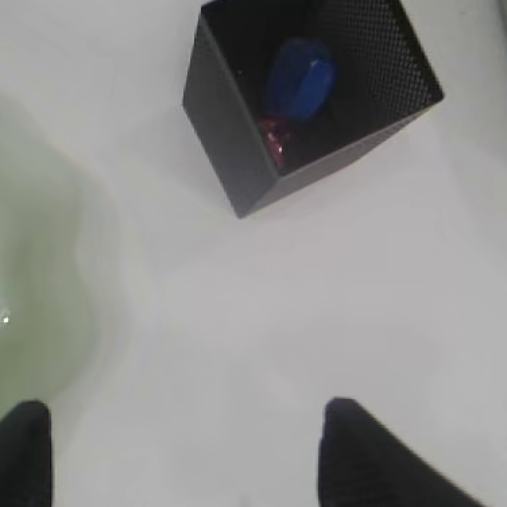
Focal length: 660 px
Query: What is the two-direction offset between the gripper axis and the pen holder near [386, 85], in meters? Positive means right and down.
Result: [0.086, -0.046]
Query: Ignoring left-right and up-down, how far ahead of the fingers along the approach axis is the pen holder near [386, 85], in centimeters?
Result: 18.9
